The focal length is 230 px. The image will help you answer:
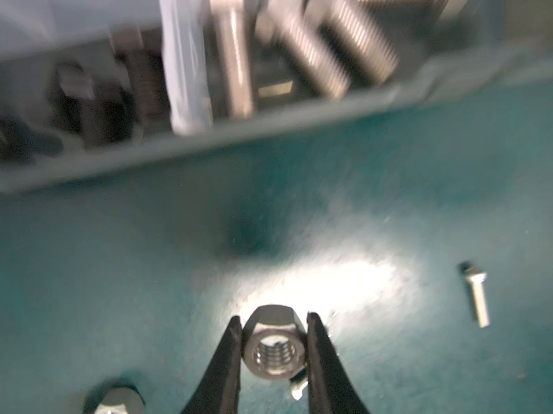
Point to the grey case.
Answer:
(193, 144)

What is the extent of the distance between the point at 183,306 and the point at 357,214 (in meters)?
0.113

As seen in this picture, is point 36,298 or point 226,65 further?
point 36,298

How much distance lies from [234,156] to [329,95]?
56 mm

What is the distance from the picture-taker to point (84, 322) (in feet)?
0.443

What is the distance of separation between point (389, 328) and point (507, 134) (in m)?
0.122

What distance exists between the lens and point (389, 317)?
14.3 cm

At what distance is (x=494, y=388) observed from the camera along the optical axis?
6.09 inches

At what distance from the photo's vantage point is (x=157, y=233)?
0.129 m

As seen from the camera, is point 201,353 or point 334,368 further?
point 201,353

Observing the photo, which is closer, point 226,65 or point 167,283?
point 226,65

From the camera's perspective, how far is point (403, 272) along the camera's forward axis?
0.457 feet

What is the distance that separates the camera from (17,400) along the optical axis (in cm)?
14.0

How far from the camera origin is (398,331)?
0.476 ft

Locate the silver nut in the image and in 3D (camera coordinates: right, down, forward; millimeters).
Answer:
(274, 345), at (-1, 50, 91)

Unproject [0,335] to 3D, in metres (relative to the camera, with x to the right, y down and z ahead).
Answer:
(-0.162, 0.070, 0.134)

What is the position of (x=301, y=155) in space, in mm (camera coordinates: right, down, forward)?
(14, -27, 127)

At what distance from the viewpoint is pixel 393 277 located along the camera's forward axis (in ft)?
0.458

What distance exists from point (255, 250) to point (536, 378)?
0.195m
